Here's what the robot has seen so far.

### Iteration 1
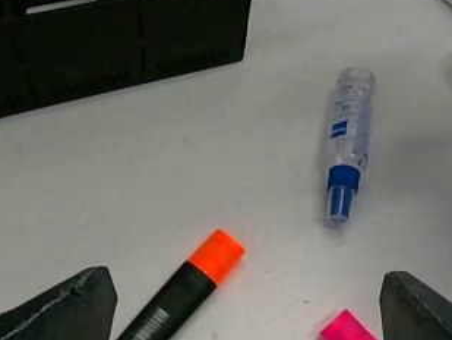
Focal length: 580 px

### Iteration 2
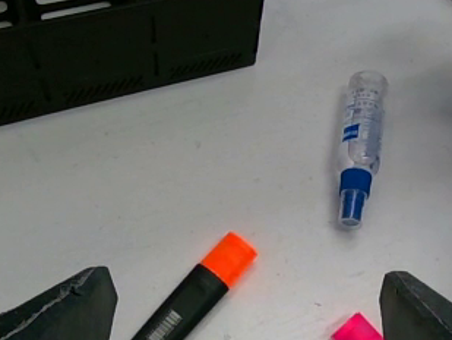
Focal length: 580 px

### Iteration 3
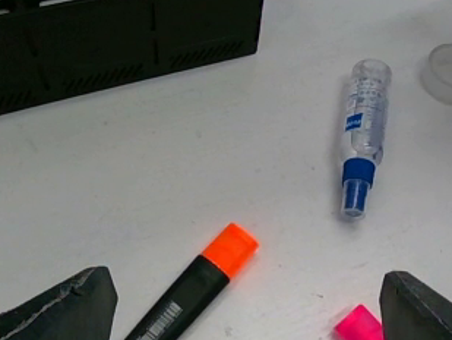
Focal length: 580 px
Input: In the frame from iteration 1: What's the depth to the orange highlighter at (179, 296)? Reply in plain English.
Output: The orange highlighter at (179, 296) sits about 0.363 metres away.
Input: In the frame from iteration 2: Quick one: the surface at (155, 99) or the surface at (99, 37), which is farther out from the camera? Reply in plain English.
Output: Looks like the surface at (155, 99).
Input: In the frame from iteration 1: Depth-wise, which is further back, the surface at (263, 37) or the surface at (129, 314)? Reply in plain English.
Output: The surface at (263, 37) is the farther one.
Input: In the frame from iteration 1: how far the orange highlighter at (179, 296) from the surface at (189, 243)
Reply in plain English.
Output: Around 0.047 metres, point to point.
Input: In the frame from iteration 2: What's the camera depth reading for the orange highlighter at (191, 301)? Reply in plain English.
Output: 0.364 metres.
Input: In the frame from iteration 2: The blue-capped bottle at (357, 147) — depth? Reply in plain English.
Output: Maybe 0.416 metres.
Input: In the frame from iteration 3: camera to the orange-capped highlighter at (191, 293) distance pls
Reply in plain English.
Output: I'd estimate 0.359 metres.
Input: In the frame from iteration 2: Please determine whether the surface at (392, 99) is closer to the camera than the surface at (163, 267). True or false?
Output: false
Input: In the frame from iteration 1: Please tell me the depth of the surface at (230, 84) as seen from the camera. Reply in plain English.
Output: Roughly 0.473 metres.
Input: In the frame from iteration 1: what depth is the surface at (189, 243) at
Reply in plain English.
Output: It's roughly 0.399 metres from the lens.
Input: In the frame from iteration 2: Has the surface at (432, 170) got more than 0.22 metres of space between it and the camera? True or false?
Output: true
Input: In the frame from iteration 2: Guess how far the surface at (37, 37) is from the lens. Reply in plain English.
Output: Roughly 0.384 metres.
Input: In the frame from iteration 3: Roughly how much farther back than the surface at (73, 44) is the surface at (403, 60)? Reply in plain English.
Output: Looks like 0.083 metres.
